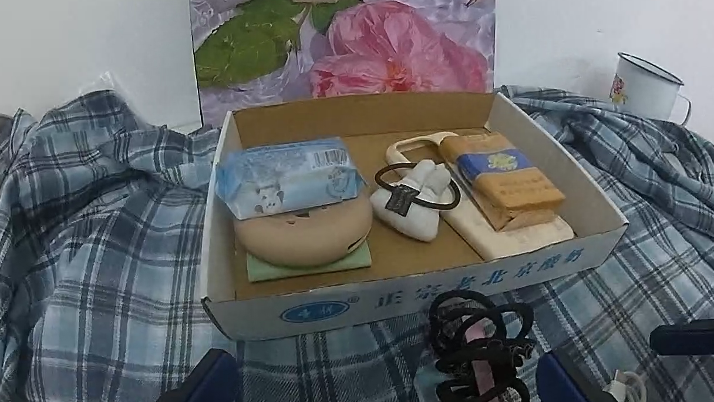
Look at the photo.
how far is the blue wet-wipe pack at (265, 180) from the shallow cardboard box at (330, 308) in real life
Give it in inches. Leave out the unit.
3.0

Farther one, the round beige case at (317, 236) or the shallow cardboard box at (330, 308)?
round beige case

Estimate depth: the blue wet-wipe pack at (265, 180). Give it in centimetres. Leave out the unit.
18.1

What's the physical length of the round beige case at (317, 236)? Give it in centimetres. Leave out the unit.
7.1

